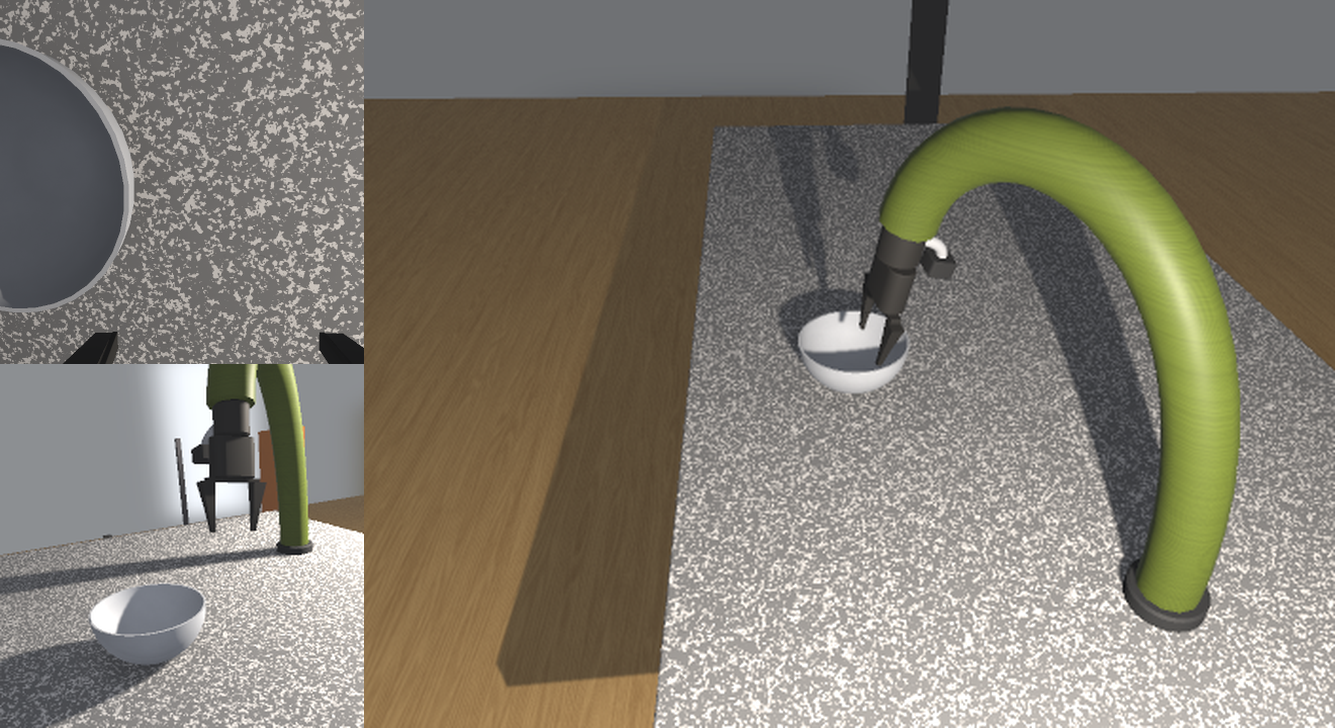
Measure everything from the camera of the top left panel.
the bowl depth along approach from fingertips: 17.3 cm.
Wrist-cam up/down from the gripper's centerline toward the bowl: Up.
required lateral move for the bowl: Left.
